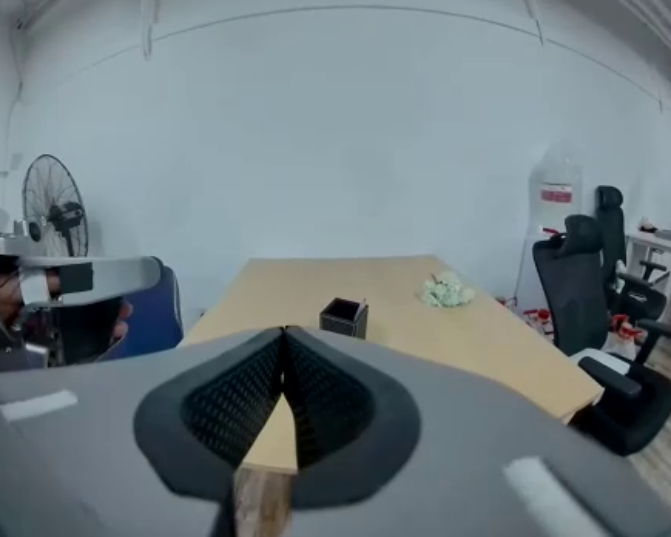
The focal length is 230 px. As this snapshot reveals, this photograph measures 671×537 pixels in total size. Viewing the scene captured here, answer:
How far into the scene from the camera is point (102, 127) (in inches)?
33.07

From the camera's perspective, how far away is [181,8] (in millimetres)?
641

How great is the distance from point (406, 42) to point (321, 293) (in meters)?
1.33

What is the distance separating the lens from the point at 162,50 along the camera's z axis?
0.73 metres

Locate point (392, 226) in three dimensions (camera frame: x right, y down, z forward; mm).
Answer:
(299, -212, 1208)

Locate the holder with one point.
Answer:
(344,317)

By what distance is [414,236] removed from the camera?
1.24 metres

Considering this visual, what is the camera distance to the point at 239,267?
122.6cm

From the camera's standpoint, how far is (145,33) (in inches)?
25.16

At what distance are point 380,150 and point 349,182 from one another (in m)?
0.23

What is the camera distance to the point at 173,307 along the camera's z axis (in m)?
0.81

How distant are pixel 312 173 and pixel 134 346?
1230 millimetres

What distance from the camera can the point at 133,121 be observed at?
34.05 inches

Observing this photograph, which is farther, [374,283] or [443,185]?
[443,185]

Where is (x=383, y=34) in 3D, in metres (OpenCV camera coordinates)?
(0.321, -1.176, 0.852)

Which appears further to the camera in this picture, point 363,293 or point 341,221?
point 341,221

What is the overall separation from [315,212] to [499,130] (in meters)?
1.14
